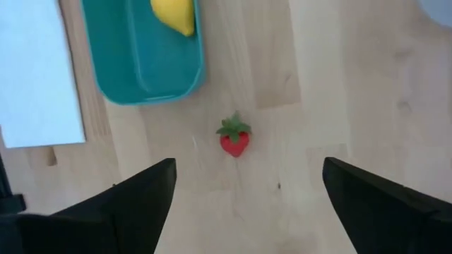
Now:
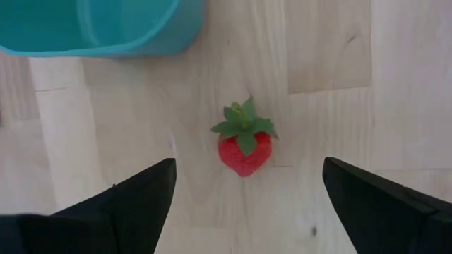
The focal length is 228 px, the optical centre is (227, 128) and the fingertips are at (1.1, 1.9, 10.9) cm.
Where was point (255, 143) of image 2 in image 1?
[239, 138]
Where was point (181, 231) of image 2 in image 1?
[200, 195]
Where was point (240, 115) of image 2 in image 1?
[231, 123]
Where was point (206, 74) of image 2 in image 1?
[210, 103]
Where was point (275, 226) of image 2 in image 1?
[256, 185]
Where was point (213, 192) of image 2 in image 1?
[219, 169]
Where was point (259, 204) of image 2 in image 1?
[246, 173]
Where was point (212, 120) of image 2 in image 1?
[215, 127]
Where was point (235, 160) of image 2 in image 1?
[230, 148]
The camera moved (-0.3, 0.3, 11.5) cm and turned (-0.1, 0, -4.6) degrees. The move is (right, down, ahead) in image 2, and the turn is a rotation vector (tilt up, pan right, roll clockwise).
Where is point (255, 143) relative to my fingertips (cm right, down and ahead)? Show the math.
Match in image 1: (239, 138)
Lens distortion: small
Corrected for the turn = (239, 138) rotated by (0.1, 0, 4.6) degrees = (238, 139)
Disparity in x = 238 - 255 = -17 px
Pixels from centre = 238 - 227 = 11 px
Depth = (focal length * move right - pixels from centre * move ahead) / disparity = (228 * (-0.3) - 11 * 11.5) / (-17) = (-68.4 - 126.5) / (-17) = -194.9 / (-17) = 11.5 cm
Right of the camera = (x - centre x) * depth / focal length = (255 - 227) * 11.5 / 228 = 1.4 cm
Down from the camera = (y - centre y) * depth / focal length = (143 - 128) * 11.5 / 228 = 0.8 cm
From the fingertips = (right, down, depth) - fingertips = (1.4, 0.8, 11.5) - (1.1, 1.9, 10.9) = (0.3, -1.1, 0.6) cm
Between the fingers? maybe
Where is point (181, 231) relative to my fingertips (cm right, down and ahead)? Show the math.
Match in image 1: (200, 195)
Lens distortion: small
Corrected for the turn = (200, 195) rotated by (0.1, 0, 4.6) degrees = (195, 192)
Disparity in y = 192 - 231 = -39 px
Pixels from centre = 192 - 128 = 64 px
Depth = (focal length * move down - pixels from centre * move ahead) / disparity = (228 * 0.3 - 64 * 11.5) / (-39) = (68.4 - 736) / (-39) = -667.6 / (-39) = 17.1 cm
Right of the camera = (x - centre x) * depth / focal length = (181 - 227) * 17.1 / 228 = -3.5 cm
Down from the camera = (y - centre y) * depth / focal length = (231 - 128) * 17.1 / 228 = 7.7 cm
From the fingertips = (right, down, depth) - fingertips = (-3.5, 7.7, 17.1) - (1.1, 1.9, 10.9) = (-4.6, 5.8, 6.2) cm
Between the fingers? no
